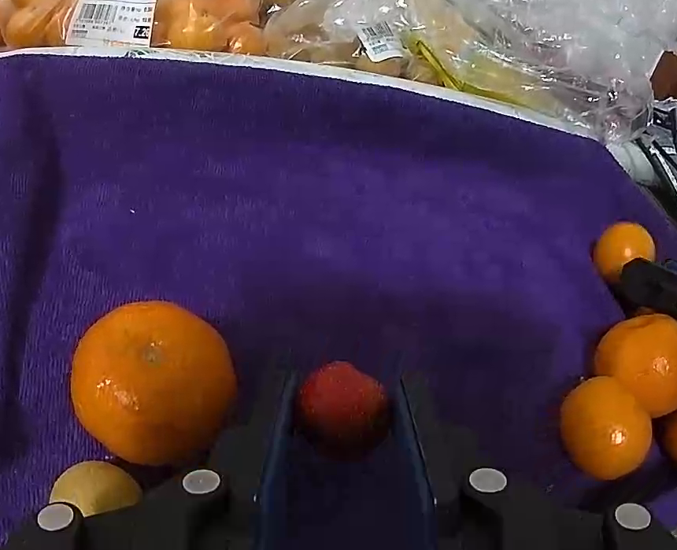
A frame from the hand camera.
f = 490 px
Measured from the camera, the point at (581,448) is 13.7 cm away.
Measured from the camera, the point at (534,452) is 14.7 cm away.
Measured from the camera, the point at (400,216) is 20.8 cm away.
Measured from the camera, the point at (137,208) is 16.8 cm away.
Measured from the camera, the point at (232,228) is 17.5 cm away.
